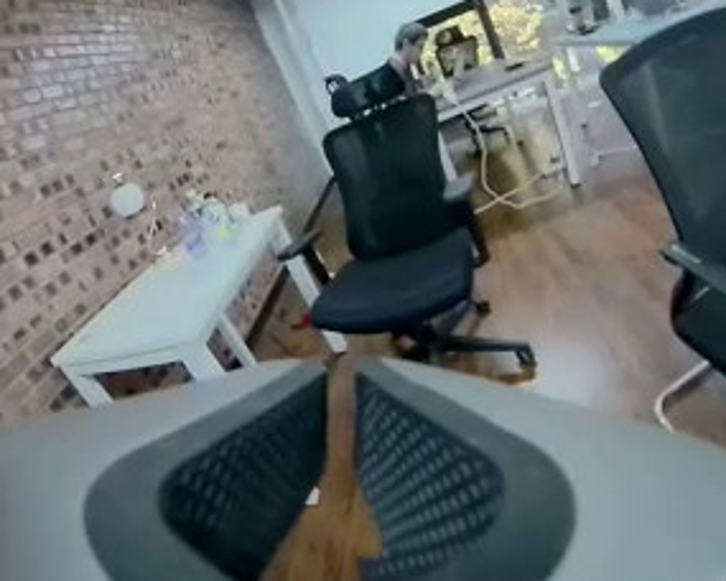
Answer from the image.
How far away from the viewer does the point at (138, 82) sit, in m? roughly 1.633m
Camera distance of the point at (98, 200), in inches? roughly 53.6in
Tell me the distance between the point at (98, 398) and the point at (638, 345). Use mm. roughly 1761mm
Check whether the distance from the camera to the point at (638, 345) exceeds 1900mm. no
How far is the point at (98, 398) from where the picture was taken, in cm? roughly 114.6cm
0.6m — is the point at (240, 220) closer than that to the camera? no
